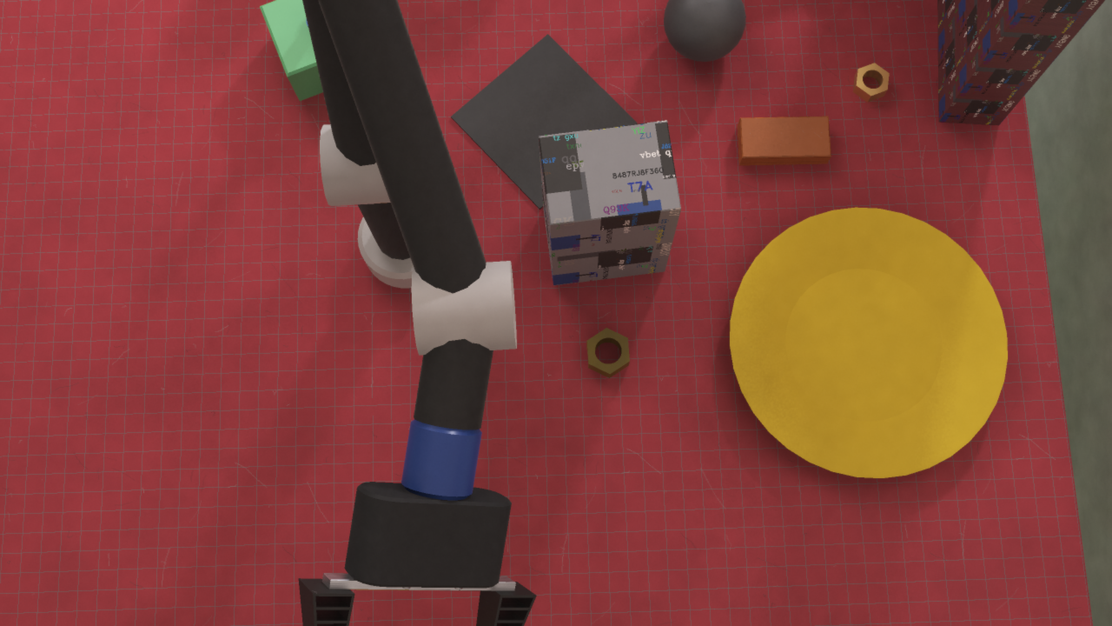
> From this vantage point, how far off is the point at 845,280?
The point at 845,280 sits about 1032 millimetres away.
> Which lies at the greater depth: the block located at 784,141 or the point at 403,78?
the block located at 784,141
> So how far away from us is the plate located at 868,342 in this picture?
Depth: 1020 millimetres.
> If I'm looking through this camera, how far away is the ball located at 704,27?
Roughly 1025 millimetres.
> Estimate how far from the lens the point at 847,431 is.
Estimated at 1000 millimetres.
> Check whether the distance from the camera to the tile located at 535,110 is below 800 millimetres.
no
